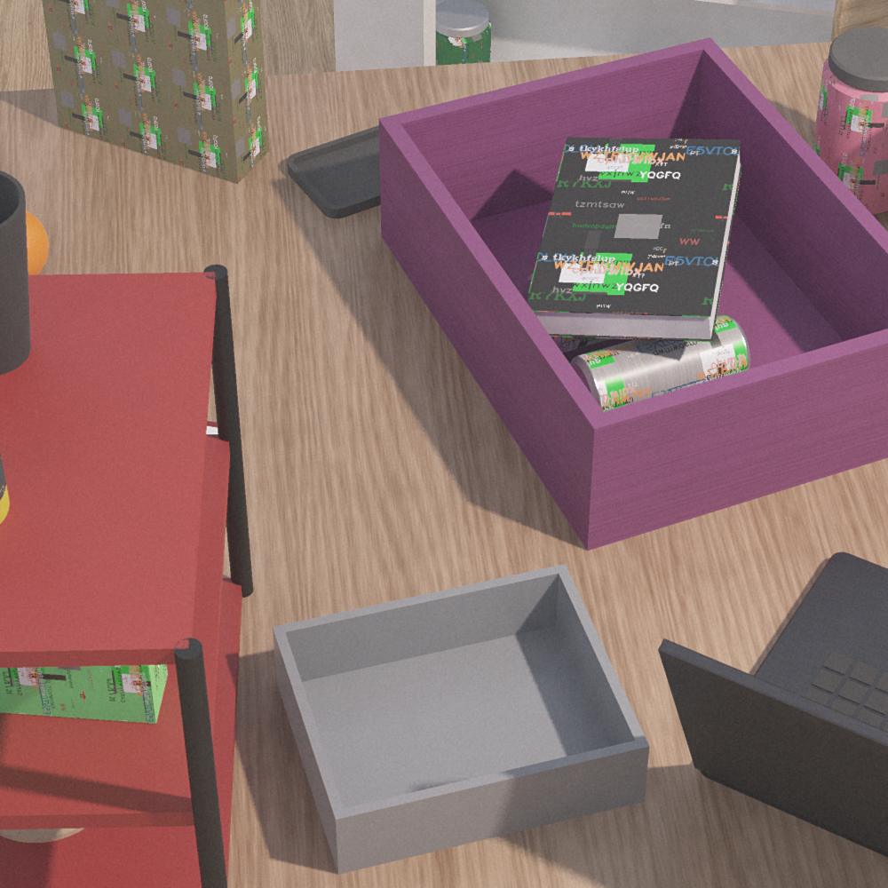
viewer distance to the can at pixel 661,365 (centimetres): 178
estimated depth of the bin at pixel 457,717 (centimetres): 159
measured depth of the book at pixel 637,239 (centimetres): 181
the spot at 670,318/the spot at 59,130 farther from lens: spot at 59,130
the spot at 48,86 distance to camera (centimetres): 325
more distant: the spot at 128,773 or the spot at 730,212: spot at 730,212
